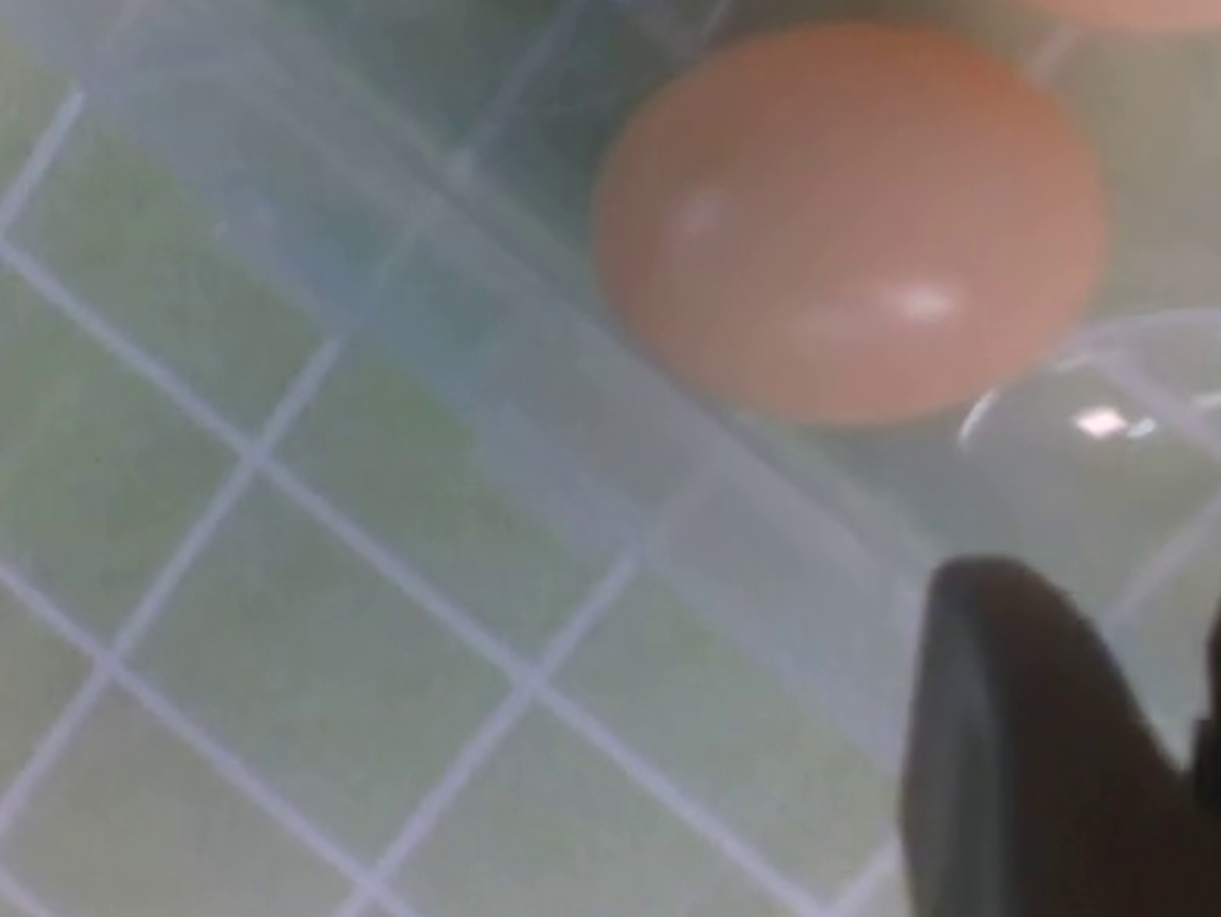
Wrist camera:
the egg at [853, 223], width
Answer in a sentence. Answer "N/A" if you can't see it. Measured across, the egg at [853, 223] comes to 0.052 m.
